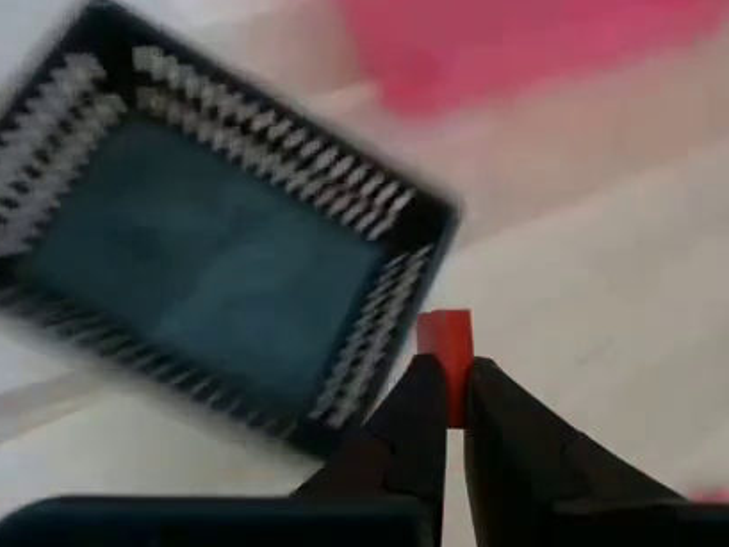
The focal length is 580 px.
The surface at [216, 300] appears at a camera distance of 25.0 centimetres.
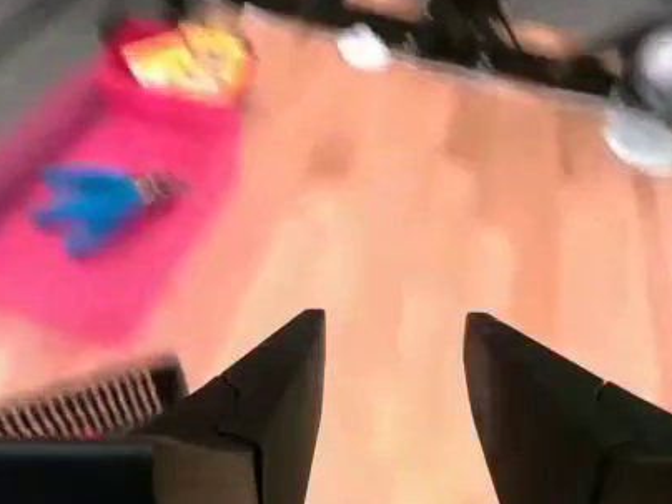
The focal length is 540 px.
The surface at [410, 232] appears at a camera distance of 56.0 centimetres.
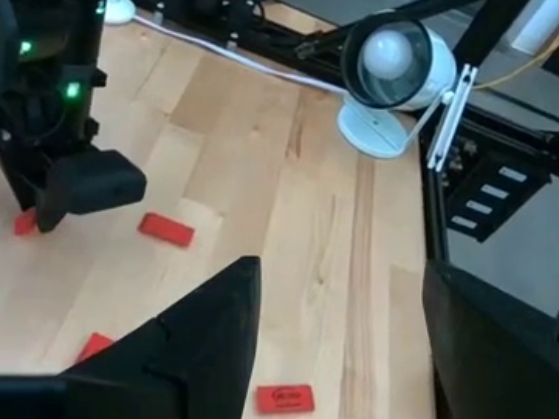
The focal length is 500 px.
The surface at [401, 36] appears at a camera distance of 57.4 centimetres.
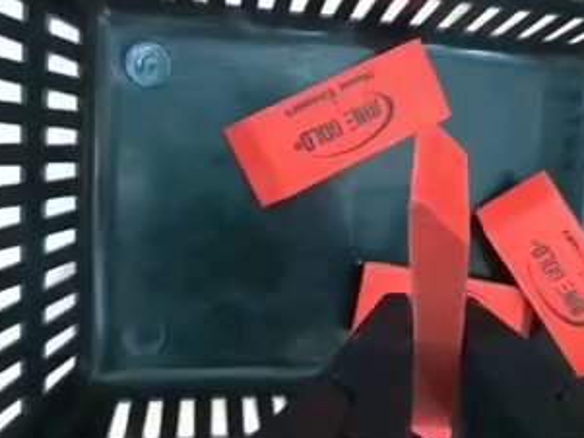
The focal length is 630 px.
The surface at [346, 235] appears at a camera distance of 15.7 centimetres.
